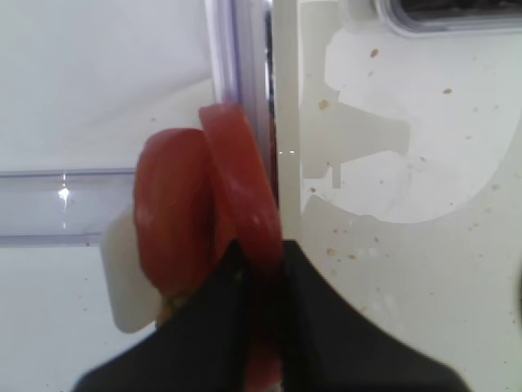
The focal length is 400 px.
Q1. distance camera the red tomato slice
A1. 10.2 centimeters

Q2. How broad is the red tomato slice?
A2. 1.2 centimeters

